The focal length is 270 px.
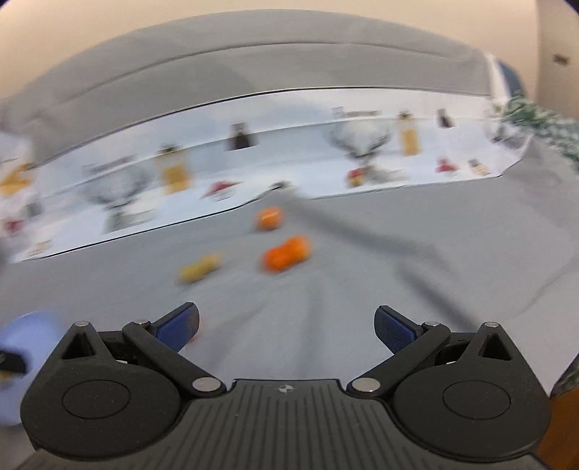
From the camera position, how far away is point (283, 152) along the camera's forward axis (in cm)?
60.4

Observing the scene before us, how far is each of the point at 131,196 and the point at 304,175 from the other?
416mm

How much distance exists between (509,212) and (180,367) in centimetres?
68.0

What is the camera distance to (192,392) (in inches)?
2.13

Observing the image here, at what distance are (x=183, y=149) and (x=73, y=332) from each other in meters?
0.56

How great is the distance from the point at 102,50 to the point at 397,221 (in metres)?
0.75

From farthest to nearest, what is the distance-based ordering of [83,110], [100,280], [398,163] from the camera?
[398,163] > [83,110] > [100,280]

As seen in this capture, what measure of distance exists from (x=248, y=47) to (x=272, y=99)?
5.54 inches

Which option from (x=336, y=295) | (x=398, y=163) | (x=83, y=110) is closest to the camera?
(x=336, y=295)

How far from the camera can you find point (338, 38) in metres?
0.52

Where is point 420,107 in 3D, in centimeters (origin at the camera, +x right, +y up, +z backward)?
(37.4, 38.2, -63.4)

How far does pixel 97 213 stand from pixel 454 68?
110.4cm

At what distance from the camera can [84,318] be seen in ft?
1.03

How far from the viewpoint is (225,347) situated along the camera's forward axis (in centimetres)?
28.6

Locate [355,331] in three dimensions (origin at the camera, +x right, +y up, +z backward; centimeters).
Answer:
(7.9, -10.3, -29.8)

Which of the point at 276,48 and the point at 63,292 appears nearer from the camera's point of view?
the point at 63,292

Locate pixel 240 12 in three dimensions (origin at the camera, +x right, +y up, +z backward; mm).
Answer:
(-111, 532, -449)

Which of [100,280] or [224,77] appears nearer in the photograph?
[100,280]

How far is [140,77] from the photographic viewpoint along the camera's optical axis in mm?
452

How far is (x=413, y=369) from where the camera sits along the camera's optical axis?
62mm

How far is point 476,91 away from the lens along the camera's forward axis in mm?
652

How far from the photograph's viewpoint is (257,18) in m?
0.46

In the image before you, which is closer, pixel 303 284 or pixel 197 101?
pixel 303 284
